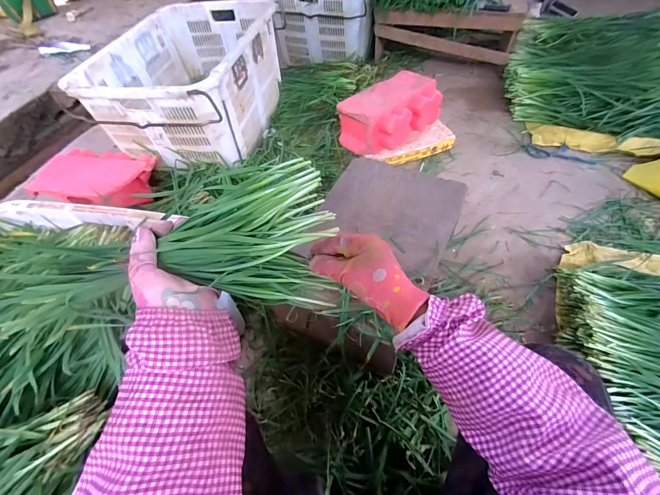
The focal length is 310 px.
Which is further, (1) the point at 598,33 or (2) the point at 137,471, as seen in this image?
(1) the point at 598,33

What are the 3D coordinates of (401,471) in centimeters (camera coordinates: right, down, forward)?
(13.2, 41.4, 58.1)

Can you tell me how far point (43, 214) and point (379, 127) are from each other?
0.858 m

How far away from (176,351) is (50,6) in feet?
8.849

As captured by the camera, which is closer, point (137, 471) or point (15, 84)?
point (137, 471)

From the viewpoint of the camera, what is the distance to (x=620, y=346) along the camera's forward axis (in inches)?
24.02

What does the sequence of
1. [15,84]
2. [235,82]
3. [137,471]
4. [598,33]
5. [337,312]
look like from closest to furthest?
[137,471] < [337,312] < [235,82] < [598,33] < [15,84]

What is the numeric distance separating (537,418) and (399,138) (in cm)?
92.8

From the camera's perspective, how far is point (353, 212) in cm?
69.3

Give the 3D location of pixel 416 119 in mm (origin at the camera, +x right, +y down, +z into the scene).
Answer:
(290, -432, 1049)

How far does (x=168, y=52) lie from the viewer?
1202mm

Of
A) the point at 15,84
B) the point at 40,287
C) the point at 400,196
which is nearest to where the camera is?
the point at 40,287

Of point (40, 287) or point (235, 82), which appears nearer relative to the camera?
point (40, 287)

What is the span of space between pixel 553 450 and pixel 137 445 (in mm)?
360

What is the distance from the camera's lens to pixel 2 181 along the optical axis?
1.399 metres

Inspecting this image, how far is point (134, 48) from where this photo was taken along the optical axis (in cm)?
107.9

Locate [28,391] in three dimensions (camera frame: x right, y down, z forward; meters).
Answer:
(-0.386, 0.185, 0.405)

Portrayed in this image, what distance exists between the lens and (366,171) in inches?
30.64

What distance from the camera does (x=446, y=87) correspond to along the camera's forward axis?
1362mm

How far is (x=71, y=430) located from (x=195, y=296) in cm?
24.3

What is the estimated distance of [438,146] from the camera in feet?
3.531

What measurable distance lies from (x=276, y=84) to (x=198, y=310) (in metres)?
1.211

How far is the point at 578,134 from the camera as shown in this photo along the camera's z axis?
1.084 m
